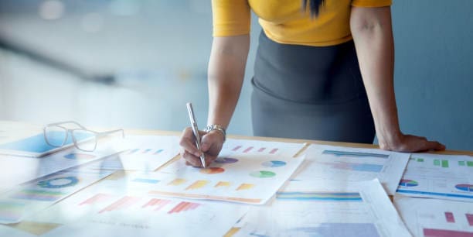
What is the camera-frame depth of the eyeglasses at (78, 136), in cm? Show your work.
Edges: (42, 131), (124, 142)
Actual span across the line of sight ≈ 17.6 cm
Span in the image = √((124 - 42)² + (142 - 131)²) = 83 px
Focal length ≈ 490 px
Depth = focal length × actual span / span in the image = 490 × 17.6 / 83 = 103.9 cm
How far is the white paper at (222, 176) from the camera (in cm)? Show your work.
Edges: (157, 170), (288, 179)
Actual span across the line of sight ≈ 21.1 cm
Span in the image = √((288 - 157)² + (179 - 170)²) = 131 px
Depth = focal length × actual span / span in the image = 490 × 21.1 / 131 = 78.9 cm
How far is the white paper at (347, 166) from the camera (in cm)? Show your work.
Edges: (285, 188), (409, 154)
Actual span across the line of sight ≈ 22.2 cm
Span in the image = √((409 - 285)² + (188 - 154)²) = 129 px
Depth = focal length × actual span / span in the image = 490 × 22.2 / 129 = 84.3 cm
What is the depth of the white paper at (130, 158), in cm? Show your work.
Edges: (87, 166), (178, 137)
Actual span across the line of sight ≈ 18.3 cm
Span in the image = √((178 - 87)² + (166 - 137)²) = 96 px
Depth = focal length × actual span / span in the image = 490 × 18.3 / 96 = 93.4 cm
